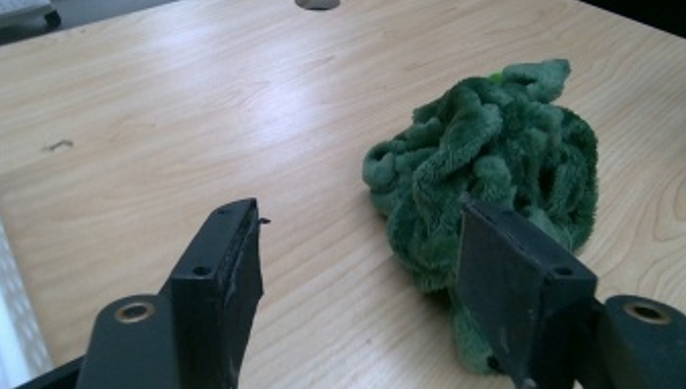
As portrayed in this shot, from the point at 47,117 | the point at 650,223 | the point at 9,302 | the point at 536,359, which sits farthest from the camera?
the point at 47,117

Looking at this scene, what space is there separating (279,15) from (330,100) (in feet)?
0.511

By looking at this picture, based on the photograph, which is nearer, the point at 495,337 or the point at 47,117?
the point at 495,337

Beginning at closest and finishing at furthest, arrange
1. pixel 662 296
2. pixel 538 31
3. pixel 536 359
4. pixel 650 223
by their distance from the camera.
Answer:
pixel 536 359 < pixel 662 296 < pixel 650 223 < pixel 538 31

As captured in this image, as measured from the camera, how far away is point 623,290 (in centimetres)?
24.1

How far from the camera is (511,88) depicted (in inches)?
8.58

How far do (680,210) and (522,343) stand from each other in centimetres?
27.7

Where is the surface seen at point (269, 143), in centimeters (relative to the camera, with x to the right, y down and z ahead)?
(-5.1, -3.5, 30.5)

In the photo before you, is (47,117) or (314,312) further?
(47,117)

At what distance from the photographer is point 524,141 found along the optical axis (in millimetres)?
192

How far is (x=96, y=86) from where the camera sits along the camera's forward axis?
13.35 inches

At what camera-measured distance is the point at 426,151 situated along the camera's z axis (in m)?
0.228

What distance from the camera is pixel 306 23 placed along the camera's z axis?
0.438 m

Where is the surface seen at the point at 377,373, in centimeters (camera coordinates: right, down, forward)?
(1.5, 8.1, 19.8)

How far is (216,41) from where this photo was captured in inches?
15.78

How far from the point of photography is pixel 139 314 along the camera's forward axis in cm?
6.5

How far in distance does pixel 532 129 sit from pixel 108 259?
0.218 metres

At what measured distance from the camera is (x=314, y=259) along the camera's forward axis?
239 mm

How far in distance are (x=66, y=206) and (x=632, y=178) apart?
36.2 centimetres

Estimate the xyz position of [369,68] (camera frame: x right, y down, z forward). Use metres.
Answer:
(0.022, -0.108, 0.385)

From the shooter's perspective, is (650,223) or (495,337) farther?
(650,223)

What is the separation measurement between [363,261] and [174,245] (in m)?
0.105

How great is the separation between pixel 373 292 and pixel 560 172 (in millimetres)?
111
